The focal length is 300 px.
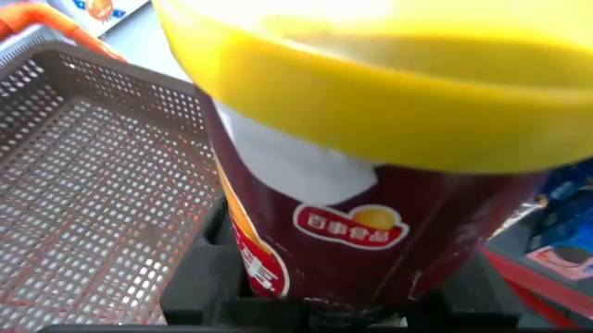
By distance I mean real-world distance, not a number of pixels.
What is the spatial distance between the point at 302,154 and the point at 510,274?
72.6cm

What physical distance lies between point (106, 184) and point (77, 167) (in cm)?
4.6

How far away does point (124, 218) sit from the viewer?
1.177 ft

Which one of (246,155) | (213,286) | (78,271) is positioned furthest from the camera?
(78,271)

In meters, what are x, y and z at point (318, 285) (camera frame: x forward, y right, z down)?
(0.063, 0.004, 0.023)

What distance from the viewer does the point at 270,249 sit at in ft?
0.192

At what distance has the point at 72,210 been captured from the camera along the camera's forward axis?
14.14 inches

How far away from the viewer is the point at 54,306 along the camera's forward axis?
31.3 cm

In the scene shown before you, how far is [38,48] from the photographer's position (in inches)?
15.19

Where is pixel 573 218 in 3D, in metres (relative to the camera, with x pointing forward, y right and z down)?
(0.559, 0.493, 0.085)

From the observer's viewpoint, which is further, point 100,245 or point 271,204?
point 100,245

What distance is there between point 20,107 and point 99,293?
256 mm

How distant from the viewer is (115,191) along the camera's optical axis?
1.219 feet

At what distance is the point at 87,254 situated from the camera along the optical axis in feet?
1.110

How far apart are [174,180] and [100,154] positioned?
0.342 feet

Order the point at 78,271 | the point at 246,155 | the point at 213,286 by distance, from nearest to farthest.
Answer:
1. the point at 246,155
2. the point at 213,286
3. the point at 78,271

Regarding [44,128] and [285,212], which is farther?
[44,128]

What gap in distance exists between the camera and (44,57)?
0.389 metres

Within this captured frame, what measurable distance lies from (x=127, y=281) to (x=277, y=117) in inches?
14.41

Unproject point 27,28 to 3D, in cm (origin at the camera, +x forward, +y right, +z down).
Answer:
(40.1, -34.9, -18.5)

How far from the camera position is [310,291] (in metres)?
0.065

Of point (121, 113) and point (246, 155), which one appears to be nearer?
point (246, 155)

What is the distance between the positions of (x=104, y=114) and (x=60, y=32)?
11.6 centimetres
